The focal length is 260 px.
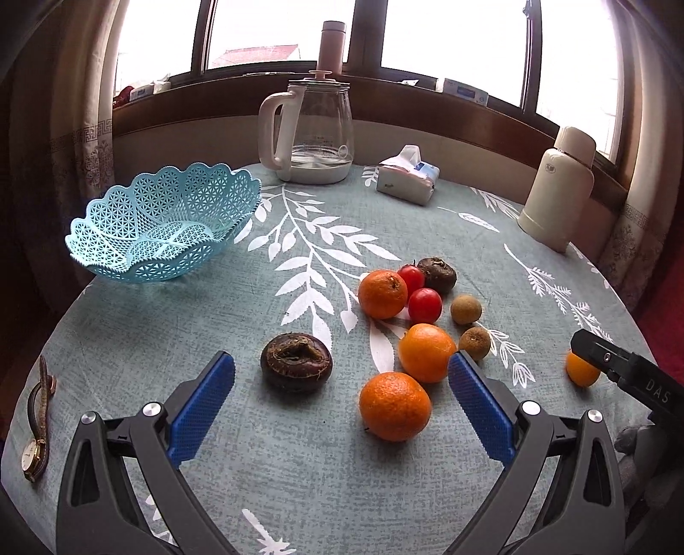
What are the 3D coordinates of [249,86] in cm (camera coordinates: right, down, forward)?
(-23.4, -50.1, 51.5)

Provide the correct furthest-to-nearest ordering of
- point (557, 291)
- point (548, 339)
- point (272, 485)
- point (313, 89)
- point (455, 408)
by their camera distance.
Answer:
point (313, 89)
point (557, 291)
point (548, 339)
point (455, 408)
point (272, 485)

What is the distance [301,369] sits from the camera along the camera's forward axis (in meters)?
0.143

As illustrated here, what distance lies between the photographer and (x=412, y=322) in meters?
0.211

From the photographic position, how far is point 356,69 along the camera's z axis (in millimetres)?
585

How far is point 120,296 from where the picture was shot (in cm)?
17.6

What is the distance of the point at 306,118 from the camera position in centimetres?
38.0

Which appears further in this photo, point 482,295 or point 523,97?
point 523,97

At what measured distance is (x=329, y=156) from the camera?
1.423 ft

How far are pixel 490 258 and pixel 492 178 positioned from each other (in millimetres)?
444

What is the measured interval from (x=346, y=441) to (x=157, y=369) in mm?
130

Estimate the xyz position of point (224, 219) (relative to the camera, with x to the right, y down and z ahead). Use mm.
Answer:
(-131, -69, 274)

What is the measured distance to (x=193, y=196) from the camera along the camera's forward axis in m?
0.289

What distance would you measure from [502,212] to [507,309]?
0.345 meters

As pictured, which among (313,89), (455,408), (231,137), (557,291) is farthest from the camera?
(231,137)

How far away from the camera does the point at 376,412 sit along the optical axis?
0.118 meters

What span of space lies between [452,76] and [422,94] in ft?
0.776

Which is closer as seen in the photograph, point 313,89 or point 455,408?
point 455,408

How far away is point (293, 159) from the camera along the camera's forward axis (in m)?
0.421

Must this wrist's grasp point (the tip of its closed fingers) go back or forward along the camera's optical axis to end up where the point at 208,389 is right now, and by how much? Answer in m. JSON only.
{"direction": "back", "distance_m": 0.046}

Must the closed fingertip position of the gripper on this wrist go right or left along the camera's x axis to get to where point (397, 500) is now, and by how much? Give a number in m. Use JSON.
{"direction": "right", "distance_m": 0.031}

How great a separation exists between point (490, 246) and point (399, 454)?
309mm

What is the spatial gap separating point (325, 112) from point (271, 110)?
10.1 centimetres

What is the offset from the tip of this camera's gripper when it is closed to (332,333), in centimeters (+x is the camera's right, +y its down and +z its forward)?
(-0.5, 0.5, 6.2)

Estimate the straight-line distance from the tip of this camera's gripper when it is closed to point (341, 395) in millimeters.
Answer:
42

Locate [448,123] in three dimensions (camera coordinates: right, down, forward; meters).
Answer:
(0.274, -0.395, 0.537)

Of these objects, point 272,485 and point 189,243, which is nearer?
point 272,485
